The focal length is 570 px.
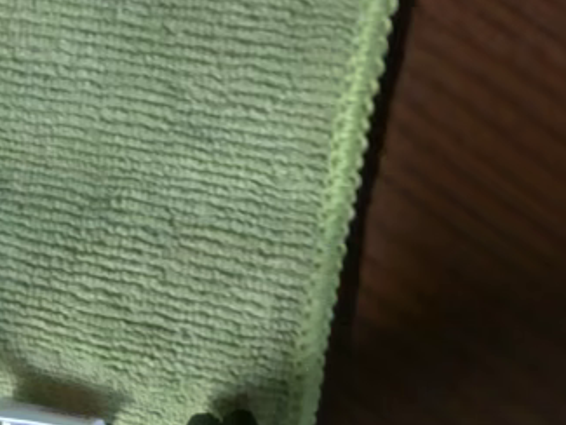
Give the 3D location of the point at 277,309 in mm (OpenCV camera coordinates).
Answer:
(-1, 16, 93)

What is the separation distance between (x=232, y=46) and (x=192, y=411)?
0.061 meters

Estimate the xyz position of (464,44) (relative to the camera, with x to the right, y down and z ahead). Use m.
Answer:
(0.025, -0.024, 0.085)

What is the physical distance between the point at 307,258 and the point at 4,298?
55 mm

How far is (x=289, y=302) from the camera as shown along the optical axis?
92mm

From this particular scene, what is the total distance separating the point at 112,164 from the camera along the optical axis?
9.2cm

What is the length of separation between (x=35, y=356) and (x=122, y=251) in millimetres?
27

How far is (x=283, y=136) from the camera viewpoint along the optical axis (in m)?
0.089

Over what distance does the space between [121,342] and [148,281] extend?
0.041ft

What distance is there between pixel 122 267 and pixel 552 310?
0.226 ft

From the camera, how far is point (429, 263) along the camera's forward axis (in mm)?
92

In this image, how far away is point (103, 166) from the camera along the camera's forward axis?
3.62 inches

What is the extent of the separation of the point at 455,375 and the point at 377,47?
2.10 inches

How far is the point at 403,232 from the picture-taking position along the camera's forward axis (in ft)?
0.298

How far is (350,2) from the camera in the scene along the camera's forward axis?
0.085 meters

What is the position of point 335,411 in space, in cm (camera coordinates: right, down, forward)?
(0.9, 3.4, 9.7)

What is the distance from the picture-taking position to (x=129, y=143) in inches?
3.58

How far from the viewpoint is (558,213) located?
89mm
